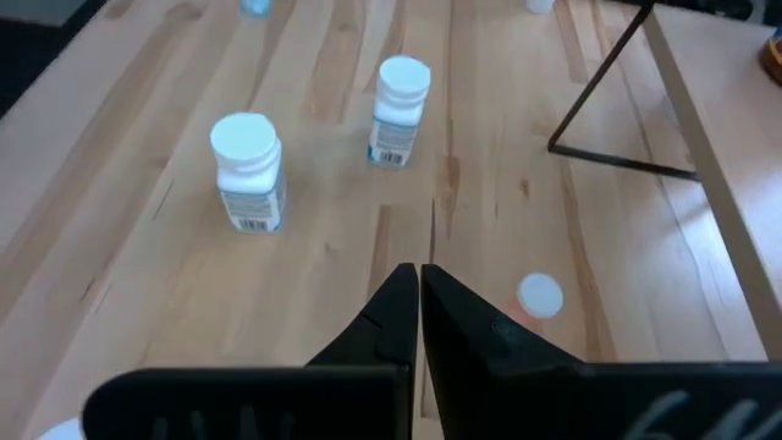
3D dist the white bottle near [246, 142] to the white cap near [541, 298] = 20 cm
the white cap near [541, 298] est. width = 3 cm
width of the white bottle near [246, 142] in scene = 4 cm
